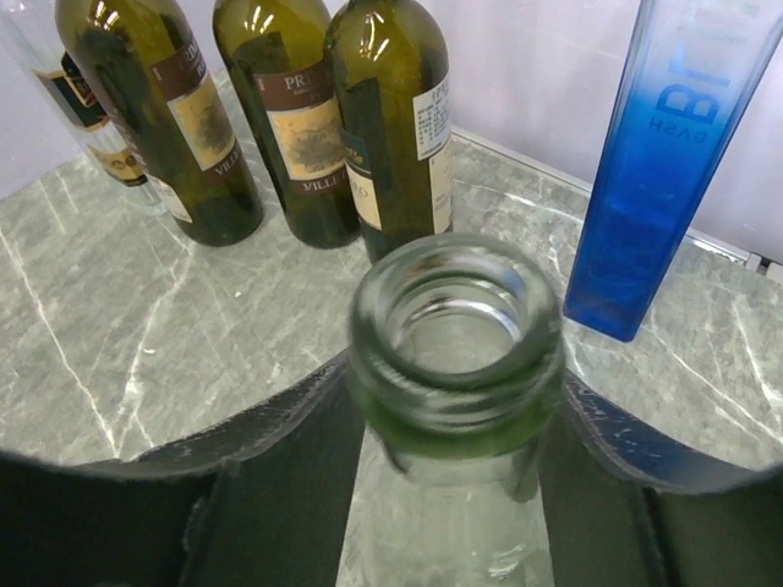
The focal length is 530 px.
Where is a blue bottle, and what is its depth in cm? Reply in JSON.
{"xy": [704, 42], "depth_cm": 22.4}
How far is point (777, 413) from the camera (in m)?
0.38
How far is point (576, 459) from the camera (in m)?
0.09
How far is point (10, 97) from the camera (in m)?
0.47
